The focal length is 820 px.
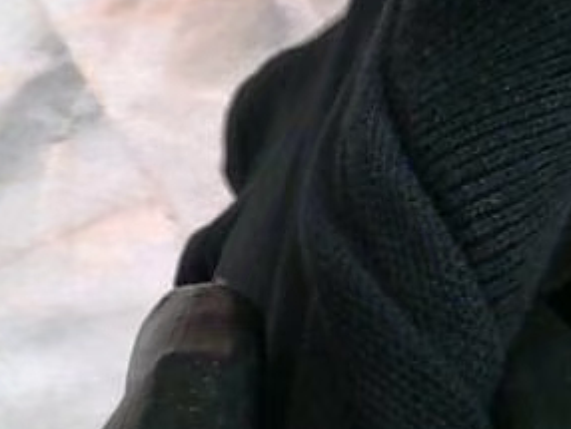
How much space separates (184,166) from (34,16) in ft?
0.766

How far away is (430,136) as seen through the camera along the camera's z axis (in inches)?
2.59

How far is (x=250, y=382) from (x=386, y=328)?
0.047ft

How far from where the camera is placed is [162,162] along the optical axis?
87.2 cm

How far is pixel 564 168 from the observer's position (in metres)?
0.064

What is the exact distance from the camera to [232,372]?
0.229ft

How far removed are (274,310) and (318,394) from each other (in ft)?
0.048

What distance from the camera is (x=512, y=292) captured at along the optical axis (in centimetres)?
6.3

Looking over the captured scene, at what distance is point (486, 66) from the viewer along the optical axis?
6.5 cm

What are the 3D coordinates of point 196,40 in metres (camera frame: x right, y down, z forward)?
(-0.102, -0.200, 0.958)

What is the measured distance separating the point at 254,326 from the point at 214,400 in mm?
13

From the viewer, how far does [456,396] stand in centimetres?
6.1

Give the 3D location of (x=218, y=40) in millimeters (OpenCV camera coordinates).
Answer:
(-78, -203, 971)

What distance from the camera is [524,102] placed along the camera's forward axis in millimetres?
63

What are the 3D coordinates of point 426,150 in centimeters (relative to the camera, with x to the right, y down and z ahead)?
(1.1, -0.5, 6.6)

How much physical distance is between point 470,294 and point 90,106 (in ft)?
2.784

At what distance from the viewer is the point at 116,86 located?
2.937 ft
